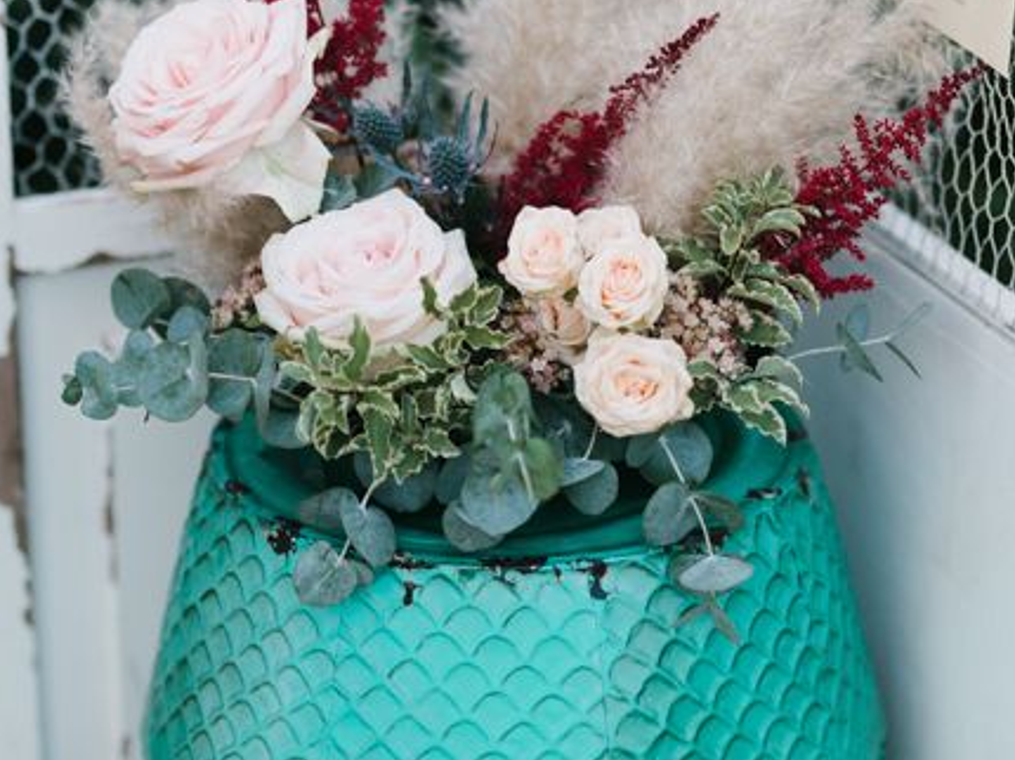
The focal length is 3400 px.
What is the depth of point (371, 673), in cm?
145.5
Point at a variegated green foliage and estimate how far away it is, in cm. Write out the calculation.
Location: (754, 291)
Edge pixels: (744, 178), (763, 433)
Apparent span = sqrt((763 - 744)**2 + (433 - 178)**2) = 256 px
Physical span ~ 11.1 cm
Distance from the camera = focal length * physical span / apparent span = 3400 * 11.1 / 256 = 147.4 cm
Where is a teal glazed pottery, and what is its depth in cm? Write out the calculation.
Location: (508, 709)
Edge pixels: (147, 716), (876, 709)
Apparent span = sqrt((876 - 147)**2 + (716 - 709)**2) = 729 px
Physical span ~ 31.4 cm
Distance from the camera = focal length * physical span / apparent span = 3400 * 31.4 / 729 = 146.4 cm
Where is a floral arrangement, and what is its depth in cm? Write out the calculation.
Location: (511, 190)
Edge pixels: (79, 359), (935, 41)
Apparent span = sqrt((935 - 79)**2 + (359 - 41)**2) = 913 px
Physical span ~ 39.8 cm
Distance from the camera = focal length * physical span / apparent span = 3400 * 39.8 / 913 = 148.2 cm
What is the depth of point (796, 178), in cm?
151.9
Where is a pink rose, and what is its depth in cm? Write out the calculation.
Location: (223, 102)
Edge pixels: (145, 27), (322, 192)
Apparent span = sqrt((322 - 145)**2 + (192 - 27)**2) = 242 px
Physical span ~ 10.4 cm
Distance from the camera = focal length * physical span / apparent span = 3400 * 10.4 / 242 = 146.1 cm
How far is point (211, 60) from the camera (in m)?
1.451
